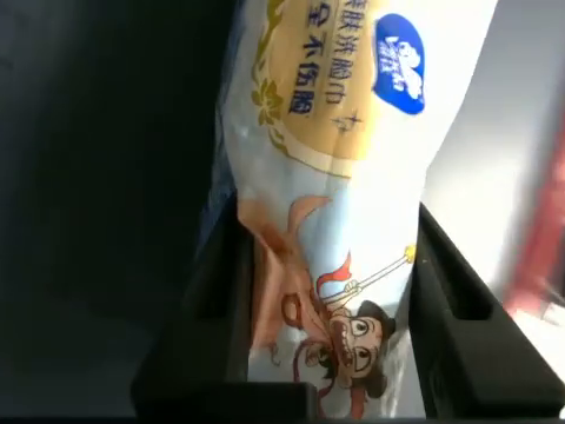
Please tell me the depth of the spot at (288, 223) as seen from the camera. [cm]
9.5 centimetres.
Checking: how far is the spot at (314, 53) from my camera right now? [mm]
92 millimetres.
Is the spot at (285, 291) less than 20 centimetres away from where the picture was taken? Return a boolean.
True
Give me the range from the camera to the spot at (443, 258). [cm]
9.7 centimetres.
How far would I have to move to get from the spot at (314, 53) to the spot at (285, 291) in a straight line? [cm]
5.7 centimetres.
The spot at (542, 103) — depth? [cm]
18.7 centimetres.
